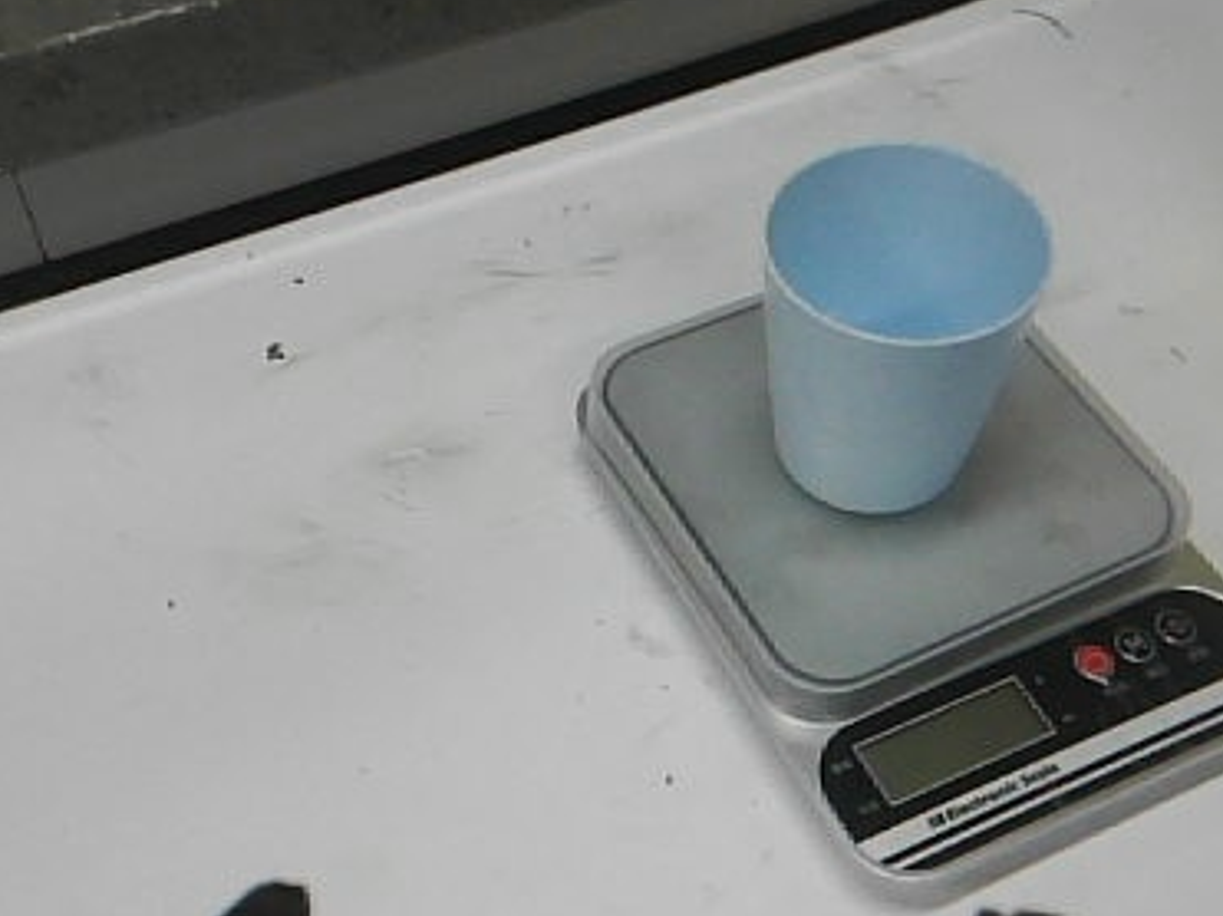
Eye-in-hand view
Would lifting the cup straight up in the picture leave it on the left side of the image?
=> no
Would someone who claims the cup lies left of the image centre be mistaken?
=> yes
